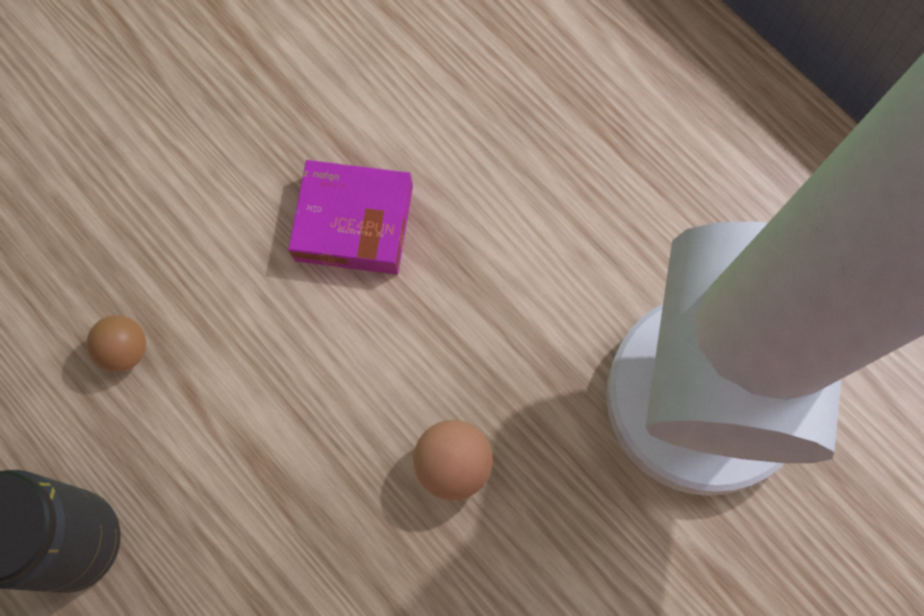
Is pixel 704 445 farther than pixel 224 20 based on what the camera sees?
No

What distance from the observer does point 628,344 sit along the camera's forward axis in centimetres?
81.7

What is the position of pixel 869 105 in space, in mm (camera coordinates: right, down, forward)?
(332, -165, 922)

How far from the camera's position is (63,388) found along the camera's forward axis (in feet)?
2.818

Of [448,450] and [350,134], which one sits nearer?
[448,450]

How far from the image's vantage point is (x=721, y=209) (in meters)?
0.879

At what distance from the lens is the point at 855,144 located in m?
0.417

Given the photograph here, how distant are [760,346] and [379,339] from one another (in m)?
0.370

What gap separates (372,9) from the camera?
0.936 metres

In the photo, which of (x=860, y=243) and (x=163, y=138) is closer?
(x=860, y=243)

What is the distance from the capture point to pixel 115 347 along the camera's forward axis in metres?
0.824

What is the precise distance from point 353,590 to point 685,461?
0.831 feet

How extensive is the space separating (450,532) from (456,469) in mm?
67

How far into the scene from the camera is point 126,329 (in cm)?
83.0

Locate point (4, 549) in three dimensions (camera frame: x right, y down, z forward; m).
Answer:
(-0.280, 0.148, 0.694)

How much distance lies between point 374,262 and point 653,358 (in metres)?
0.217

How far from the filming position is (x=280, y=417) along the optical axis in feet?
2.779

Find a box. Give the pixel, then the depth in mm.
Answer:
(351, 217), 856 mm
